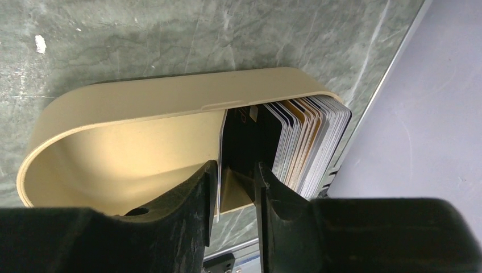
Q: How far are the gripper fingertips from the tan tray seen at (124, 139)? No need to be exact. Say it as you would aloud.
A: three inches
